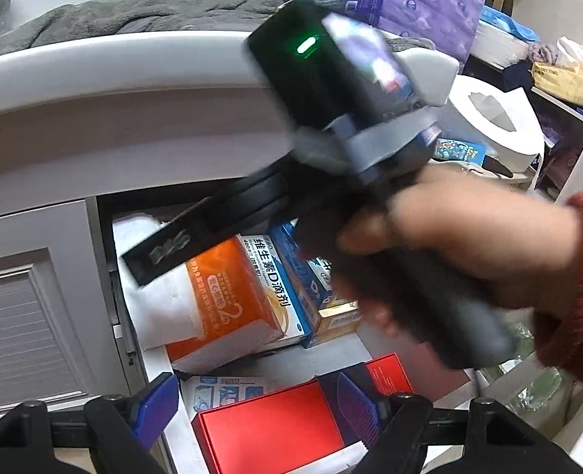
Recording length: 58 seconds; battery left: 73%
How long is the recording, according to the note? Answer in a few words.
58 seconds
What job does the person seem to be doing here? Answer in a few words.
Handling boxes in a drawer
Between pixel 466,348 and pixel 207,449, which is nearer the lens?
pixel 466,348
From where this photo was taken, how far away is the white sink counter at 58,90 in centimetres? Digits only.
18.3
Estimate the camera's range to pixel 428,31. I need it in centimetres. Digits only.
55.4
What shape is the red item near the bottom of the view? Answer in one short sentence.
It is a flat rectangular box.
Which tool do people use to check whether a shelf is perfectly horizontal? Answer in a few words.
A spirit level
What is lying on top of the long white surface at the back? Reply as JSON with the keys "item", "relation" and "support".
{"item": "grey cloth", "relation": "on", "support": "white surface"}
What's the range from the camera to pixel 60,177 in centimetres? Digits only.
23.2
